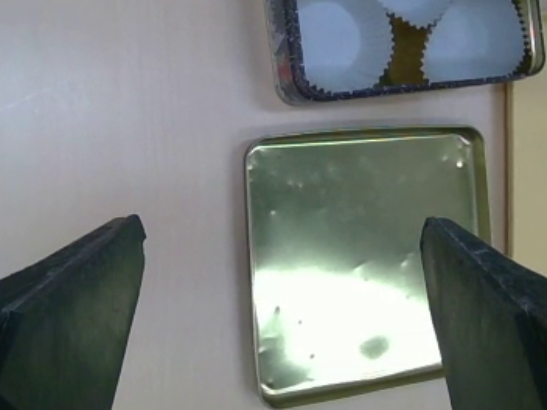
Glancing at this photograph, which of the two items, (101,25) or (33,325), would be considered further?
(101,25)

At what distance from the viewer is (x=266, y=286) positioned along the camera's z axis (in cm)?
39.5

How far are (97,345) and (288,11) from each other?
0.257 metres

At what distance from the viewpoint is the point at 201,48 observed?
37.2cm

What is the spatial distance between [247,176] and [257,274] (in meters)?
0.063

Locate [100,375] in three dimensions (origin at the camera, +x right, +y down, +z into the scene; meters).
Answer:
(-0.034, 0.033, 0.125)

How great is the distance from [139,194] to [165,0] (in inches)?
4.66

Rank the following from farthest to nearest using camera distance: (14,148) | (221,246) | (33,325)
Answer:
(221,246), (14,148), (33,325)

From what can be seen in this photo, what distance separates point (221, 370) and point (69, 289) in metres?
0.299

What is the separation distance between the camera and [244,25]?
14.88 inches

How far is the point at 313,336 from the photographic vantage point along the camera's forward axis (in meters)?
0.406

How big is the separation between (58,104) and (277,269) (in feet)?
0.546

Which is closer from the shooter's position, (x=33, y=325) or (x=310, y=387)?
(x=33, y=325)

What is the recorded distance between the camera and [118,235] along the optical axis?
0.135 metres

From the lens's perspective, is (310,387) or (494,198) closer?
(310,387)

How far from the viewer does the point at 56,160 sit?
0.356m

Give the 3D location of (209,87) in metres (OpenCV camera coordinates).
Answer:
(-0.040, -0.073, 0.376)

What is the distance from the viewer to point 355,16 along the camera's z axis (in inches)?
14.62

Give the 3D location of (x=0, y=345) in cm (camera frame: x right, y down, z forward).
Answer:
(-3.7, 1.9, 8.5)

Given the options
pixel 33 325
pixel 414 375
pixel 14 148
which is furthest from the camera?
pixel 414 375

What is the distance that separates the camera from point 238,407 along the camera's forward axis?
39.9 cm

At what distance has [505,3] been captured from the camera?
39.1cm
